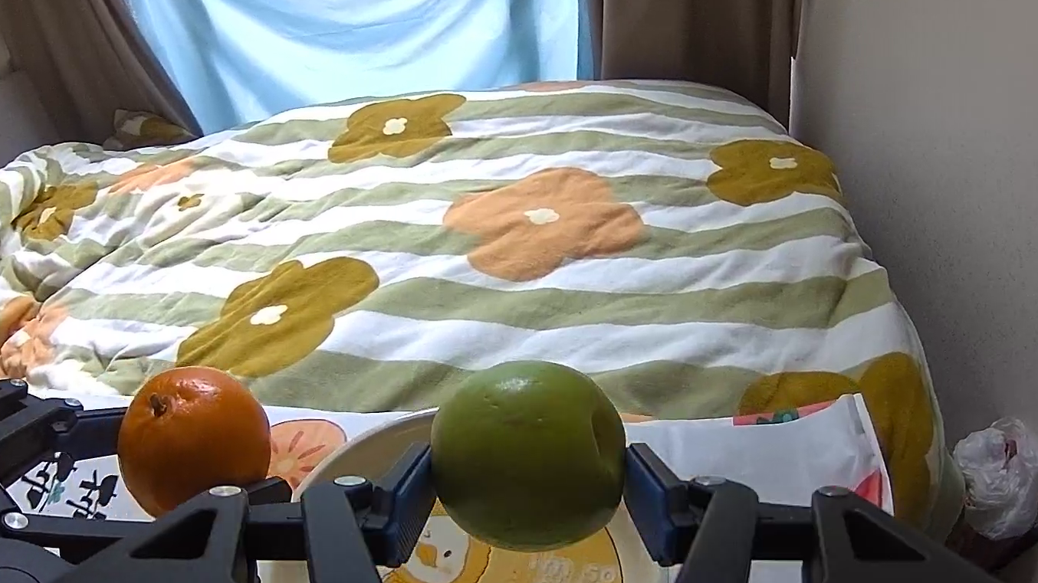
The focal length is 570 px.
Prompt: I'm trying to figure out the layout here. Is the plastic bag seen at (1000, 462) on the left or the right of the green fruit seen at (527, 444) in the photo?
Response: right

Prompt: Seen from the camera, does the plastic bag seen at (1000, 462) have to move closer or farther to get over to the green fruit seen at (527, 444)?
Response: closer

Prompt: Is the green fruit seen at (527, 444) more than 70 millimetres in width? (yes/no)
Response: No.

